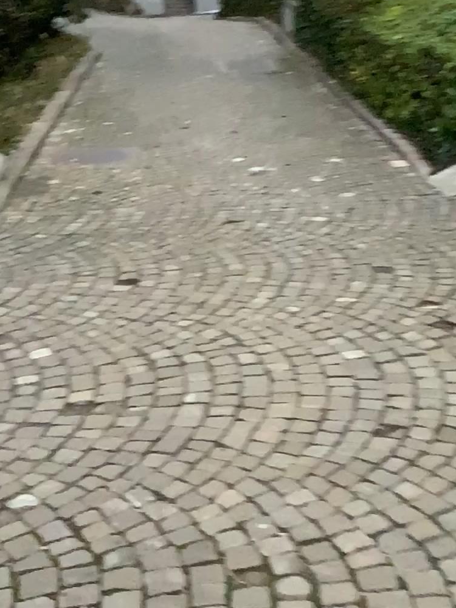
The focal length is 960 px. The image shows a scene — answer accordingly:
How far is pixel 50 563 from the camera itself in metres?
2.69

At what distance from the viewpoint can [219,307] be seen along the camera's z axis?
15.0 feet

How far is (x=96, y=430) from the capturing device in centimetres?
345

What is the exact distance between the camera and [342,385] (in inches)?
145

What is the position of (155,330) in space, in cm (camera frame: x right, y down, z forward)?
(-32, 12, 434)

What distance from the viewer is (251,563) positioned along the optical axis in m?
2.62

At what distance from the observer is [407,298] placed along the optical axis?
4.56 m

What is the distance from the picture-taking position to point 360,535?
8.91 ft

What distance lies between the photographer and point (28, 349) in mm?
4214

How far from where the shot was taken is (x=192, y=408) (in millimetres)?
3569
